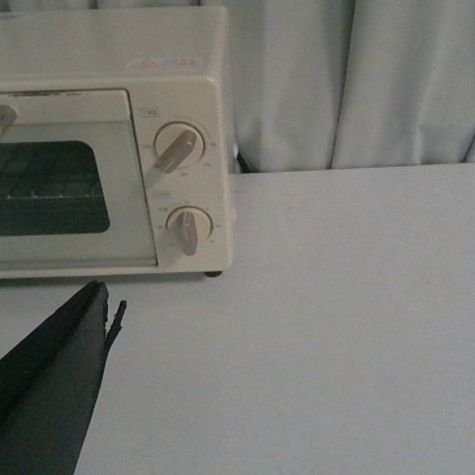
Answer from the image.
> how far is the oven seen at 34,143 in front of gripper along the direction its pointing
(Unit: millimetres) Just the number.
267
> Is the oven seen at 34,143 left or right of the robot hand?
left
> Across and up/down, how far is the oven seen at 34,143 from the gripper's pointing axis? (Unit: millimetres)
173 to the left / 107 down
